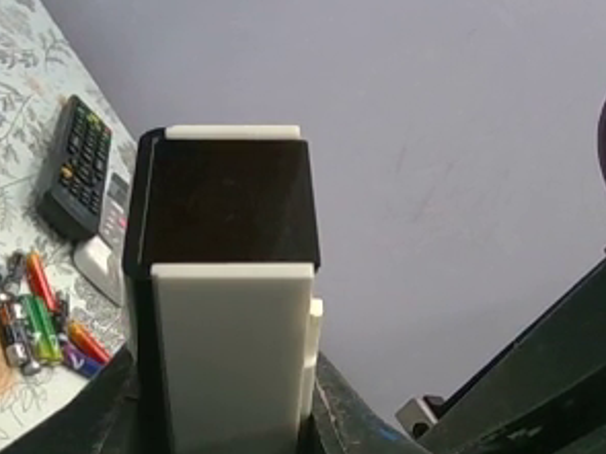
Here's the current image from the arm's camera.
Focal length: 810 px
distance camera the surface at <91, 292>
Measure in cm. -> about 54.6 centimeters
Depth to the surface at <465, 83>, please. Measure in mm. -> about 754 millimeters
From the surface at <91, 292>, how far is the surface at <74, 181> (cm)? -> about 8.1 centimeters
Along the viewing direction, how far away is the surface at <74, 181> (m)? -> about 0.563 meters
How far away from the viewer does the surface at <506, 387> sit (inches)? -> about 7.5 inches
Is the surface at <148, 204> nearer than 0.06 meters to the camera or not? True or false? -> false
